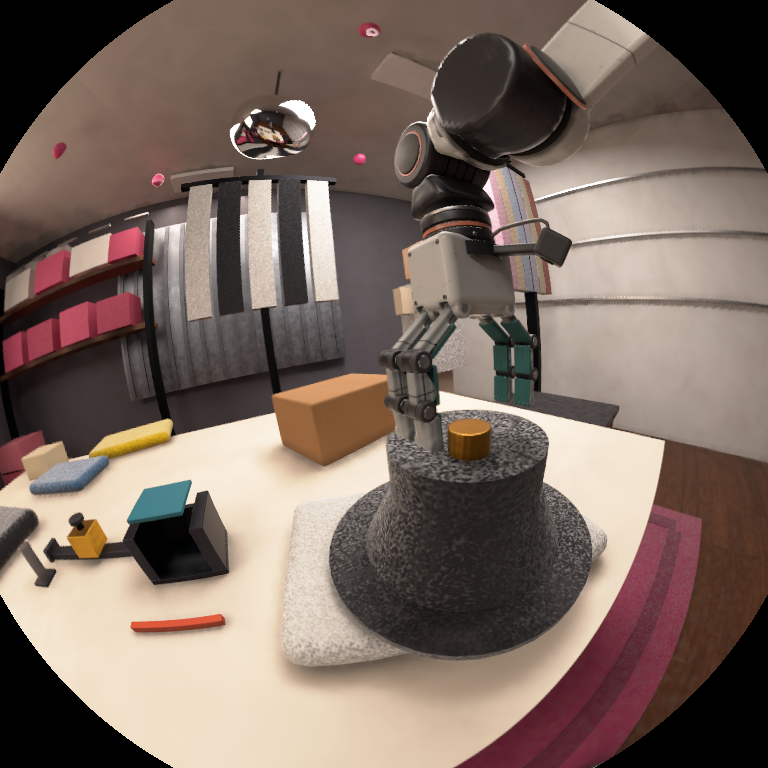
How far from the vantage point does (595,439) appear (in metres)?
0.57

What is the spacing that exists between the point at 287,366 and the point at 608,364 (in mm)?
3476

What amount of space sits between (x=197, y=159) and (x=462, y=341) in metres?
3.19

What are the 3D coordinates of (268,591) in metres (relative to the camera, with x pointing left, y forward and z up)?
(0.171, 0.279, -0.307)

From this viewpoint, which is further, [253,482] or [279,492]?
[253,482]

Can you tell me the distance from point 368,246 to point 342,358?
62.65 inches

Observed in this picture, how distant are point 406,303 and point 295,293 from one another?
0.82 m

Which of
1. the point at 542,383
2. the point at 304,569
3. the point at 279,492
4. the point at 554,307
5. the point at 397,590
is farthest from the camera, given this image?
the point at 542,383

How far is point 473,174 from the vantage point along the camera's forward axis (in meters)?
0.17

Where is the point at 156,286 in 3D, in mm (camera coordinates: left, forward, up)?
(2466, 1969, 1057)

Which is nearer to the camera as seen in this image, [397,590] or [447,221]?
[447,221]

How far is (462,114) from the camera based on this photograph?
9.6 cm

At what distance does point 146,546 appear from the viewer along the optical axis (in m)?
0.25

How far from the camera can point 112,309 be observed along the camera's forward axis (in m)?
1.46

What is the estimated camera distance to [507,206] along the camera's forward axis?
1630 millimetres

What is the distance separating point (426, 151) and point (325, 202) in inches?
83.55

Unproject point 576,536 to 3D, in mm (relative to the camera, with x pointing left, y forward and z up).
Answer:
(-247, 235, -196)

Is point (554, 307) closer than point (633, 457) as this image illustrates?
No

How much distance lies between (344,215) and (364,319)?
149.8 centimetres

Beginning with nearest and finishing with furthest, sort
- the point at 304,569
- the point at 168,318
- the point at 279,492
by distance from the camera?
the point at 304,569 < the point at 279,492 < the point at 168,318

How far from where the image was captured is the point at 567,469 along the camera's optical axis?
0.48 meters

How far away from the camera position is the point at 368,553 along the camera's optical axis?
0.915 ft

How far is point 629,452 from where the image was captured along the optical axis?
0.46m
